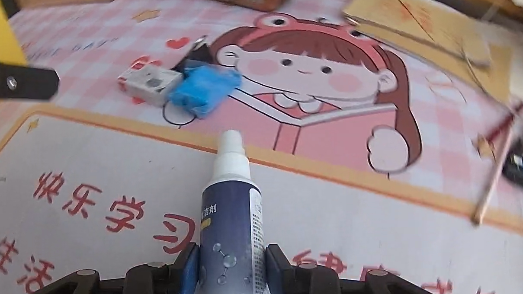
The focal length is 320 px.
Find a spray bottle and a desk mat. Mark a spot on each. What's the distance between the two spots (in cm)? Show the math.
Spray bottle: at (231, 234), depth ≈ 13.0 cm
Desk mat: at (78, 164), depth ≈ 22.9 cm
Difference across the image ≈ 12.1 cm
Depth difference = 22.9 - 13.0 = 9.9 cm
Straight-line distance = sqrt(difference across the image^2 + depth difference^2) = sqrt(12.1^2 + 9.9^2) = 15.6 cm
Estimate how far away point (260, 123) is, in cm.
23.7
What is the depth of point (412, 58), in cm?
27.7
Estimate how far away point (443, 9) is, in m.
0.325
